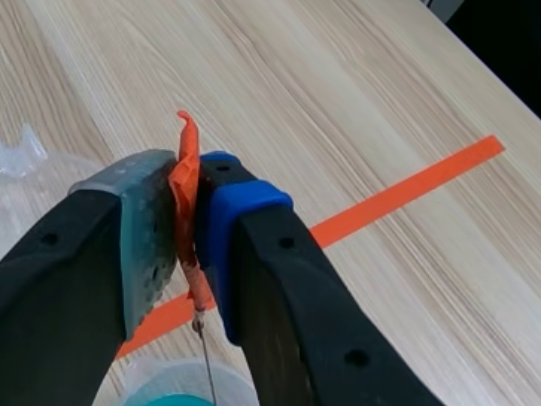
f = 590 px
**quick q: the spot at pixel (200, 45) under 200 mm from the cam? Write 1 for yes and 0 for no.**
0

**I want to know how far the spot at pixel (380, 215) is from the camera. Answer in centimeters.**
Around 50.0 cm

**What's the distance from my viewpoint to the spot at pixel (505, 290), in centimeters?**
Around 48.9 cm

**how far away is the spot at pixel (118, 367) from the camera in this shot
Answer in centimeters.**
Around 39.9 cm

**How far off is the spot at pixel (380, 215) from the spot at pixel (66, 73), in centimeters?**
Around 30.5 cm

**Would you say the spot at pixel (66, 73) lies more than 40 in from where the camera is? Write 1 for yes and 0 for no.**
0

